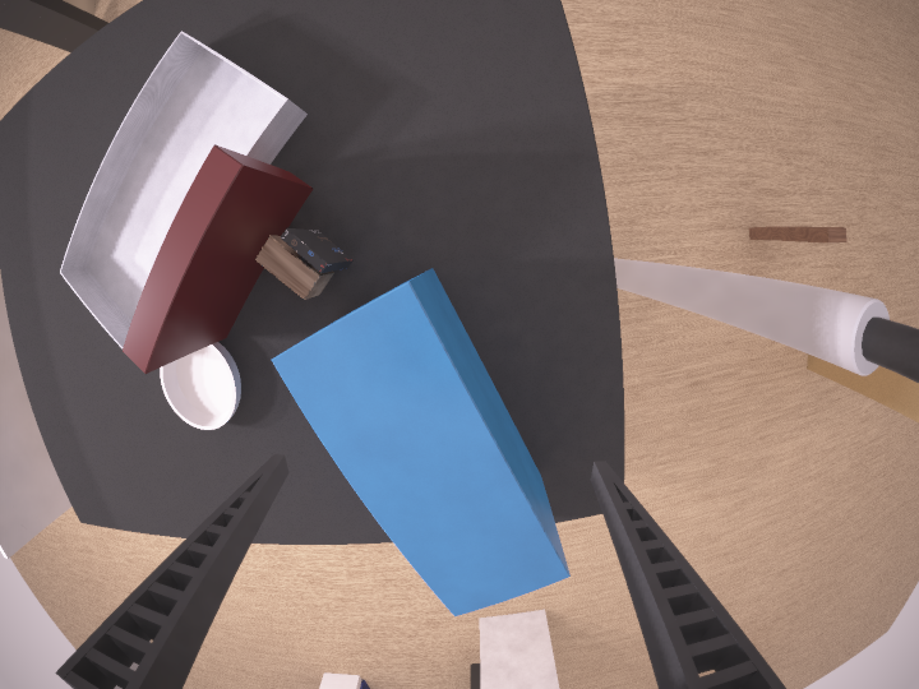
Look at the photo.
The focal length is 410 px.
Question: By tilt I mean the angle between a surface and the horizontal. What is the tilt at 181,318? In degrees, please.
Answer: 90°

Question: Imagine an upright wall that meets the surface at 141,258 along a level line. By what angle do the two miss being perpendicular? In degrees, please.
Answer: 0°

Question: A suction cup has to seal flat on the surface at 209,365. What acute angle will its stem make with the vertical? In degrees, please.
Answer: 0°

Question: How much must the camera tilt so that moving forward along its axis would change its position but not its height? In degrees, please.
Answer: 77°

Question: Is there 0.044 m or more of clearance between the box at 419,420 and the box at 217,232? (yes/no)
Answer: yes

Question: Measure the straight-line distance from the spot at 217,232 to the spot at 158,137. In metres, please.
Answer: 0.207 m

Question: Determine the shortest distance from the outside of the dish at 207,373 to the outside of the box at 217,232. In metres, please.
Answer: 0.004 m

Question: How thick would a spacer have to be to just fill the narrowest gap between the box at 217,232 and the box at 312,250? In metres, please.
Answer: 0.024 m

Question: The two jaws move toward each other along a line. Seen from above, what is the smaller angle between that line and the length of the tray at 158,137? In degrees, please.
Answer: 51°

